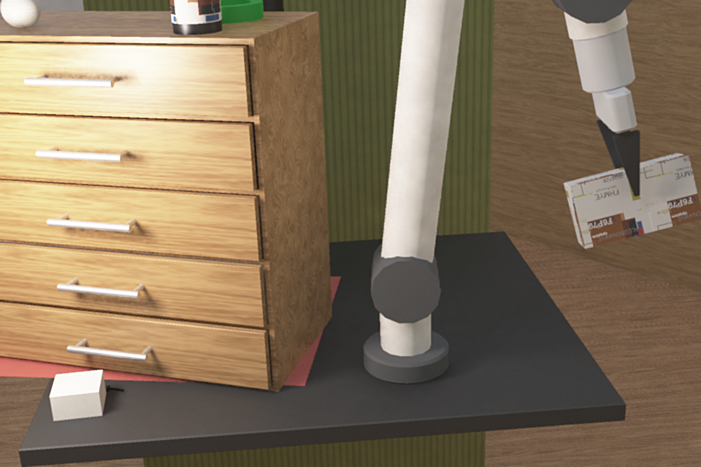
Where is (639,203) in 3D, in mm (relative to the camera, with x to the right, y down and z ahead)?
(413, -42, 1320)

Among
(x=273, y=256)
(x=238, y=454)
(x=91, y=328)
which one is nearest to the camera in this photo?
(x=273, y=256)

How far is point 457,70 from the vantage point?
6.737ft

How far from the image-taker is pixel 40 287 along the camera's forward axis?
4.713 ft

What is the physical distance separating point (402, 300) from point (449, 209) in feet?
2.748

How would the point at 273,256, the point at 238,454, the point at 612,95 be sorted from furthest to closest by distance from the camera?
the point at 238,454
the point at 273,256
the point at 612,95

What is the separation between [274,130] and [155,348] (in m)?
0.390

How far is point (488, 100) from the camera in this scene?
2083 millimetres

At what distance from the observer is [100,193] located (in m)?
1.344

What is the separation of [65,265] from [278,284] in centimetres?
33.3

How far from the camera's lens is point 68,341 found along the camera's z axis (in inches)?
57.41

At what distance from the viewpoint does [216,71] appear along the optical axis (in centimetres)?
122.4

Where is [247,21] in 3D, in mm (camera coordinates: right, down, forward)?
(-152, -313, 1363)

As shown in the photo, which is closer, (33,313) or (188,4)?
(188,4)

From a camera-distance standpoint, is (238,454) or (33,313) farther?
(238,454)

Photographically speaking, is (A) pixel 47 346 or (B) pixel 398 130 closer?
(B) pixel 398 130

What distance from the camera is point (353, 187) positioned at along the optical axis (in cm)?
212.8

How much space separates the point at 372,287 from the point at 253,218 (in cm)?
20.6

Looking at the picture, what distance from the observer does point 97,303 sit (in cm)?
141.5

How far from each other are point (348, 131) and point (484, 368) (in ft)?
2.649

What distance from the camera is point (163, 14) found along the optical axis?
1.477 metres

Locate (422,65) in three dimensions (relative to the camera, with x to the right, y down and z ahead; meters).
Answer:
(0.098, -0.228, 1.254)

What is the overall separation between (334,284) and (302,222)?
341 millimetres
